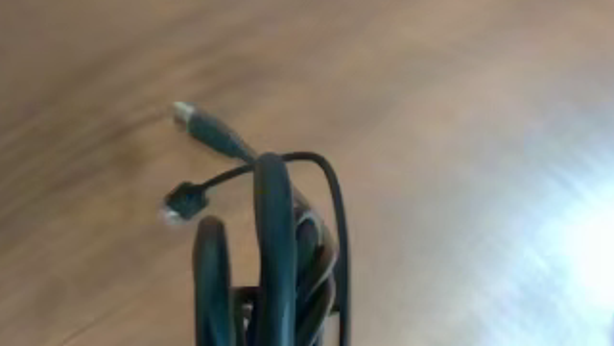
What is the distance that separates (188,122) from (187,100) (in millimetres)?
12

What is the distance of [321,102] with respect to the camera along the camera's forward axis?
35.1 centimetres

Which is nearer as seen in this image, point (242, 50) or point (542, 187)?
point (242, 50)

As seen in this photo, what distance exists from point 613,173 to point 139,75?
288mm

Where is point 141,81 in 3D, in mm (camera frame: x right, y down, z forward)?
(-88, -48, 329)

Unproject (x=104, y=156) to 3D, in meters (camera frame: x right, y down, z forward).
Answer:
(-0.104, -0.008, 0.317)

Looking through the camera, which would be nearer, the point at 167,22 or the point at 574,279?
the point at 167,22

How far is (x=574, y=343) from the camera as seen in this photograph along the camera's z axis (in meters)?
0.36

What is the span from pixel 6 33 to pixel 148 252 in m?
0.13

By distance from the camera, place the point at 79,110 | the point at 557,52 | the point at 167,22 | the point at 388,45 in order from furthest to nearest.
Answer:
the point at 557,52 > the point at 388,45 > the point at 167,22 > the point at 79,110

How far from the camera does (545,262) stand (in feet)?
1.21

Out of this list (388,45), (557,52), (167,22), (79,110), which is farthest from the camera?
(557,52)

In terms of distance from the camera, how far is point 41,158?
30.9cm

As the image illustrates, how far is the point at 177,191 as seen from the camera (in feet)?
1.05

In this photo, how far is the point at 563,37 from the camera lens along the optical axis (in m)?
0.40

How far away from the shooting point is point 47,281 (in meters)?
0.30

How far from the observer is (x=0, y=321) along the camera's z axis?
11.41 inches

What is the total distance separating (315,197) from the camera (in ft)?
1.12

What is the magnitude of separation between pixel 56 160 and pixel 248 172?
0.10m

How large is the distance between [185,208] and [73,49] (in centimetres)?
10.2

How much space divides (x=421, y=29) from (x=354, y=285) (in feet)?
0.51

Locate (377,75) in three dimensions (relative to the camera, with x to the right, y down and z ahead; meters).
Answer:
(0.040, -0.055, 0.363)
